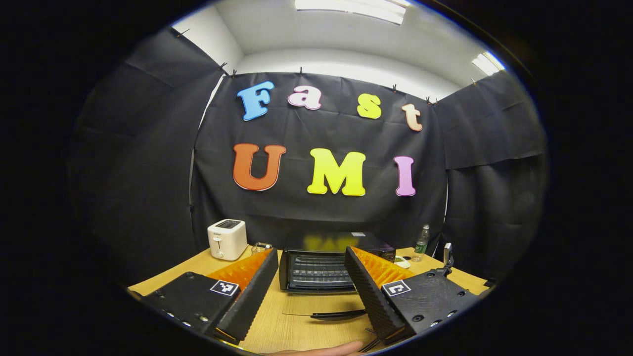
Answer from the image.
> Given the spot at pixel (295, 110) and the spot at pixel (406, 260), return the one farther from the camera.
spot at pixel (295, 110)
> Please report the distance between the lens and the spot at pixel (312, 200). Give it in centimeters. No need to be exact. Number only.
86
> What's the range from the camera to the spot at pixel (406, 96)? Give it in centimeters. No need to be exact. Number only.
100
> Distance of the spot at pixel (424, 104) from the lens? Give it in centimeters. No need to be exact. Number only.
99
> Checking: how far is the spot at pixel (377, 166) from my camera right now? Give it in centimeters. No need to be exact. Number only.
92
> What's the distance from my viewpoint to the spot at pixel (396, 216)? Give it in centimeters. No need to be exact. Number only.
87
